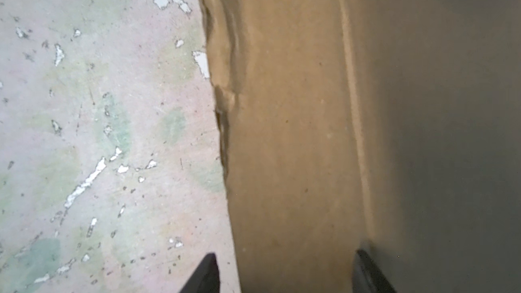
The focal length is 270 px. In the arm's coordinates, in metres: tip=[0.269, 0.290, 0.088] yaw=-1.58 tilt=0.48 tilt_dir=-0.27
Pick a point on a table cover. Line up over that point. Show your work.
Table cover: pixel (34, 110)
Going straight down, the gripper lands at: (261, 199)
Error right in the picture ≈ -0.126 m
Error up in the picture ≈ 0.053 m
Picture right, in the arm's axes = (cos(yaw), sin(yaw)) = (cos(-1.58), sin(-1.58)) = (-0.009, -1.000)
Picture up, in the arm's axes = (-sin(yaw), cos(yaw)) = (1.000, -0.009)
Move = error right × picture right + error up × picture up = -0.126 × (-0.009, -1.000) + 0.053 × (1.000, -0.009) = (0.054, 0.126) m
Goal = tip + move = (0.269, 0.290) + (0.054, 0.126) = (0.323, 0.416) m
Distance to move = √(0.054² + 0.126²) = 0.137 m
Lined up already (within 0.02 m)? 0.137 ≥ 0.02, so no
